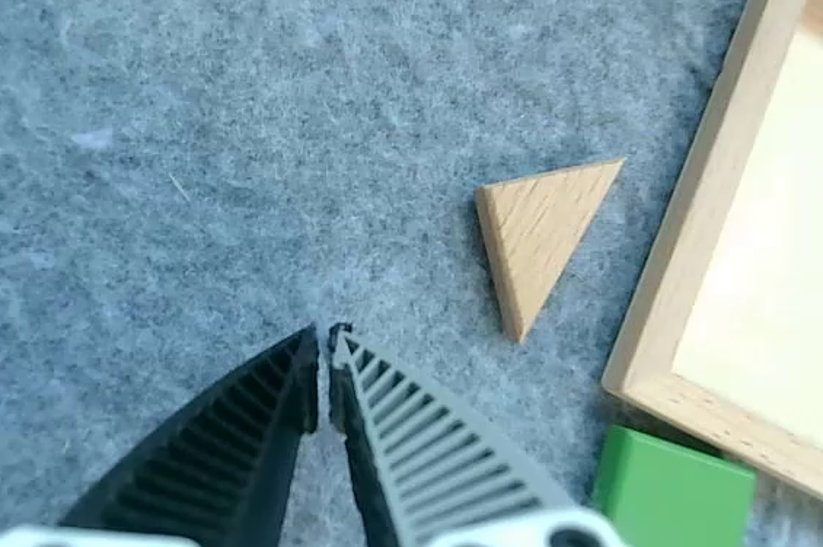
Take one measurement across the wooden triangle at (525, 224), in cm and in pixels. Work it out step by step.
Physical size ≈ 2.4 cm
Edge pixels: (476, 196), (572, 251)
Apparent size = √((572 − 476)² + (251 − 196)²) = 111 px
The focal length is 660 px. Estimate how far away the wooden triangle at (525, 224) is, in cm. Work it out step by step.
Depth = focal length × physical size ÷ apparent size = 660 × 2.4 ÷ 111 = 14.3 cm
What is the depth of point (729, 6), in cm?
16.5
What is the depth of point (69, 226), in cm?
13.0
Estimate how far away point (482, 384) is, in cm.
14.3
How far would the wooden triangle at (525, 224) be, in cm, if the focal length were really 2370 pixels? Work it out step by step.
Depth = focal length × physical size ÷ apparent size = 2370 × 2.4 ÷ 111 = 51.2 cm
